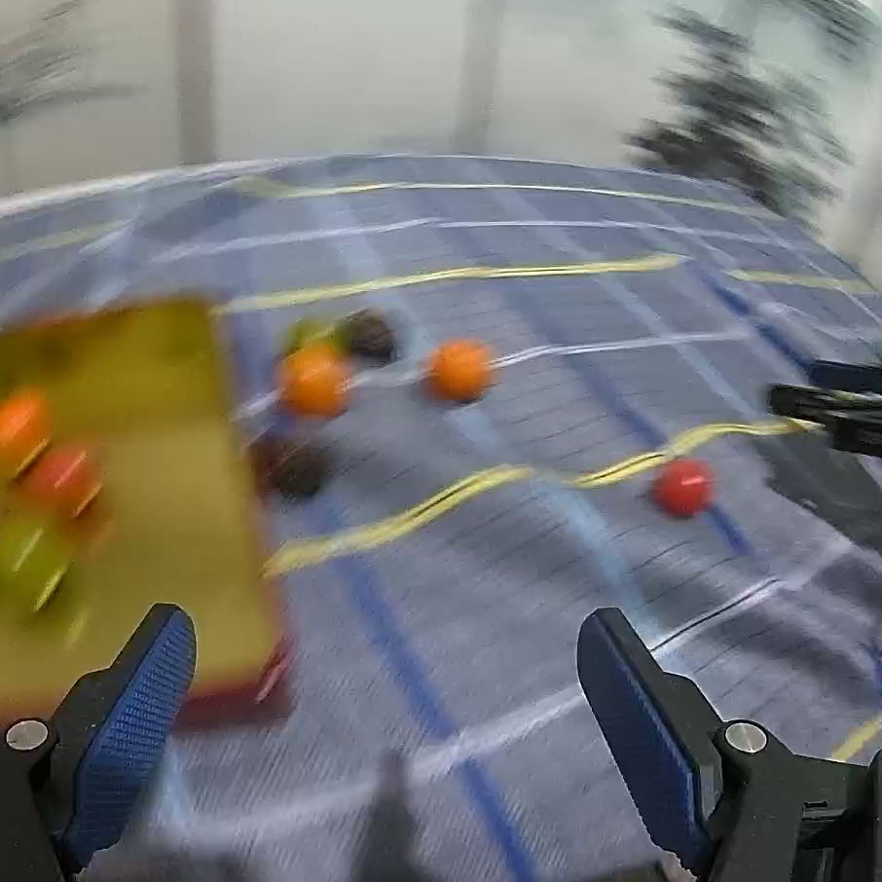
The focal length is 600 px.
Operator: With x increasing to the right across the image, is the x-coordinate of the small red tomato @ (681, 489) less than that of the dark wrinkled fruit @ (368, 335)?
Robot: no
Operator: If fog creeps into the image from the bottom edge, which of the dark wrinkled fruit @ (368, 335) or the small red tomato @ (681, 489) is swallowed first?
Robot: the small red tomato
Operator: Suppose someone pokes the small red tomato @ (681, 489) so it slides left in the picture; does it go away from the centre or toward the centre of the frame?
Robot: toward the centre
